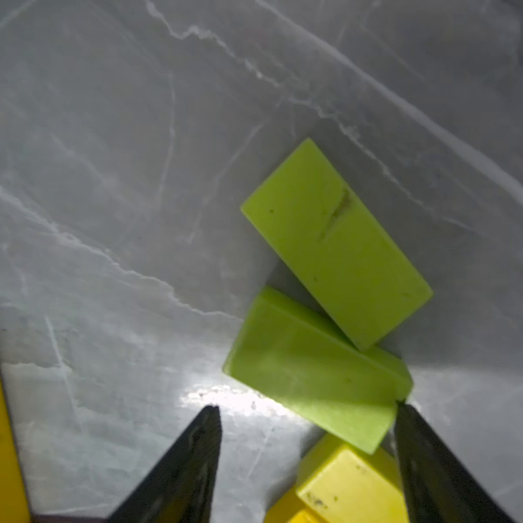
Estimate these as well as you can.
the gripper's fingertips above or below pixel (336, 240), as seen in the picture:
below
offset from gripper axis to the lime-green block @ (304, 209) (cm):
right by 0.2, up by 5.9
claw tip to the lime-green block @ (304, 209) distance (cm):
6.5
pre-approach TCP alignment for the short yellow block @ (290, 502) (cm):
left by 0.2, down by 5.0
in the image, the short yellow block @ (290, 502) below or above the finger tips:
below
